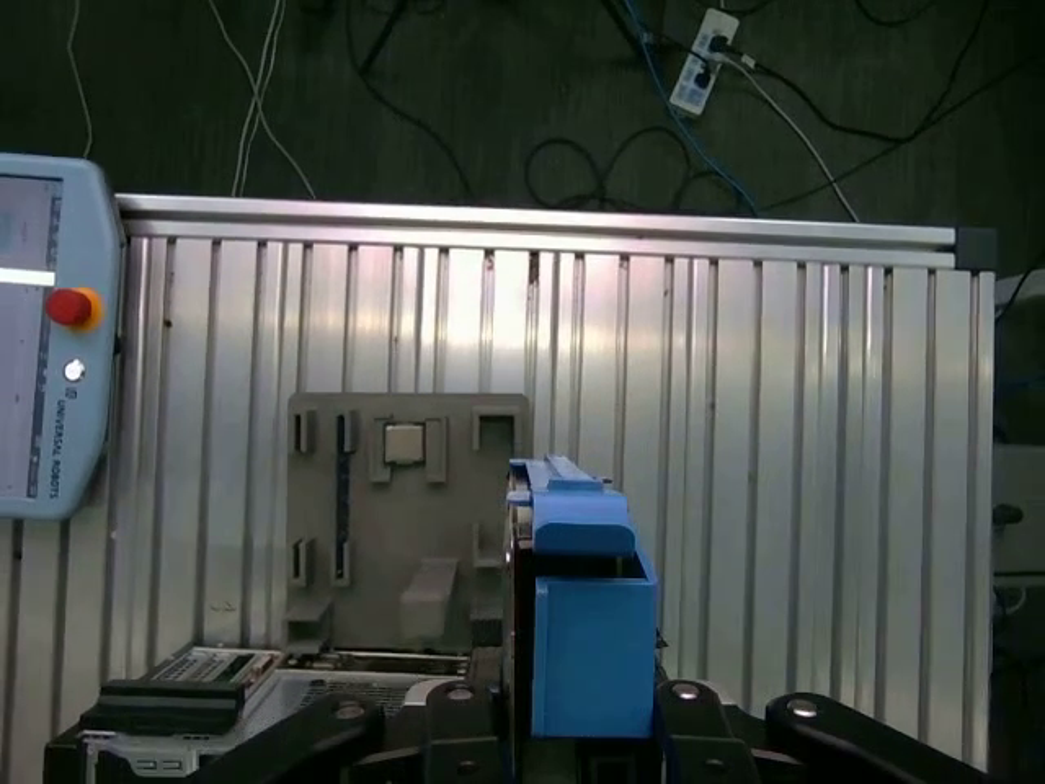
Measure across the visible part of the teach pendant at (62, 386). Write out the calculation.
Physical size ≈ 29.2 cm
Endpoints: (62, 159), (62, 518)
Size in the image = 518 - 159 = 359 px
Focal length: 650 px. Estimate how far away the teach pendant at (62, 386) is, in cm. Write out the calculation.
Distance from the camera = focal length × physical size / size in the image = 650 × 29.2 / 359 = 52.9 cm
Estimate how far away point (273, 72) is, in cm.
140.8
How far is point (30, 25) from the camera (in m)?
1.417
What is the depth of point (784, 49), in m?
1.428
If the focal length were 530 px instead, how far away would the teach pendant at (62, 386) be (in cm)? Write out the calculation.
Distance from the camera = focal length × physical size / size in the image = 530 × 29.2 / 359 = 43.1 cm
